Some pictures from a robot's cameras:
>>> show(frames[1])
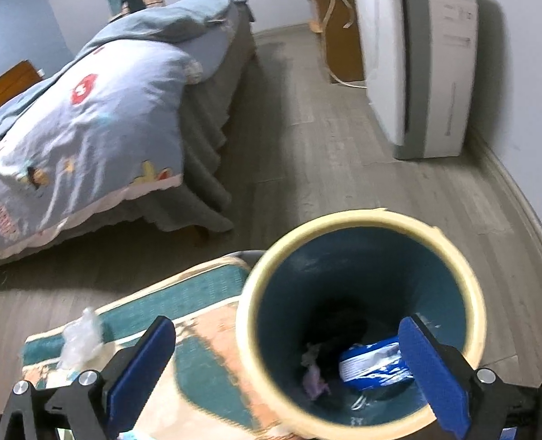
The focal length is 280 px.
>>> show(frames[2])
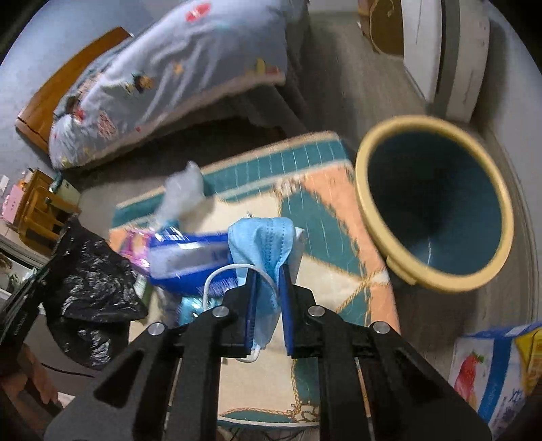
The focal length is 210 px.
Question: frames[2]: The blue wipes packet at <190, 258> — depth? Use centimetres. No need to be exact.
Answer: 22 centimeters

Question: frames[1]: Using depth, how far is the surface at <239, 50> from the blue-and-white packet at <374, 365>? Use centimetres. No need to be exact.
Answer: 143 centimeters

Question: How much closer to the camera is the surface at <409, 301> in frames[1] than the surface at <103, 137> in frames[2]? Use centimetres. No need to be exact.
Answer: 30 centimeters

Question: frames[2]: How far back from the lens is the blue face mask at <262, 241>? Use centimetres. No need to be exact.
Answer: 12 centimeters

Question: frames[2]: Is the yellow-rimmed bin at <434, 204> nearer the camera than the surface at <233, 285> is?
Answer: No

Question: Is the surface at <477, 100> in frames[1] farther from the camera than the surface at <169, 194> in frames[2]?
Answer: Yes

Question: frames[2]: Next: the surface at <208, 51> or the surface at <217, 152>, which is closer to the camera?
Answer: The surface at <208, 51>

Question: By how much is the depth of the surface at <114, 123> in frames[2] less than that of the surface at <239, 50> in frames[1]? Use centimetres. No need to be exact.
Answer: 63 centimeters

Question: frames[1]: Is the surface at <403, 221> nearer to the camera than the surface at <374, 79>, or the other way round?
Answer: The surface at <403, 221>

